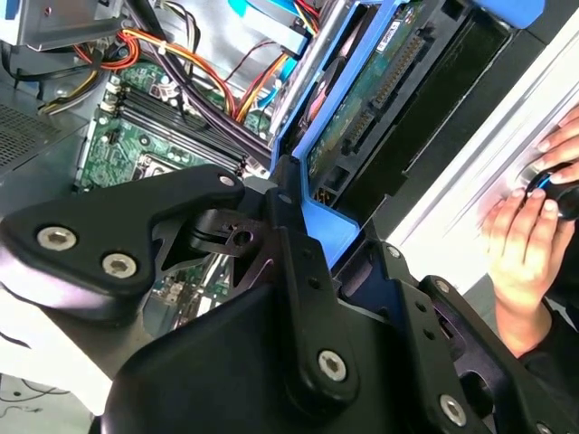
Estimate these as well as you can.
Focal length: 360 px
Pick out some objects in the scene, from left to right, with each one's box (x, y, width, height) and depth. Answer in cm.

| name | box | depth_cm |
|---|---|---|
| black cable bundle | [40, 46, 75, 69] | 33.0 |
| orange wire | [74, 33, 66, 38] | 29.8 |
| green computer motherboard | [77, 63, 193, 240] | 37.9 |
| orange wire | [122, 29, 114, 85] | 24.8 |
| black cable bundle | [126, 0, 145, 167] | 29.9 |
| black cable bundle | [166, 2, 35, 51] | 28.8 |
| orange wire | [235, 54, 53, 68] | 29.3 |
| blue cable | [257, 59, 40, 49] | 28.0 |

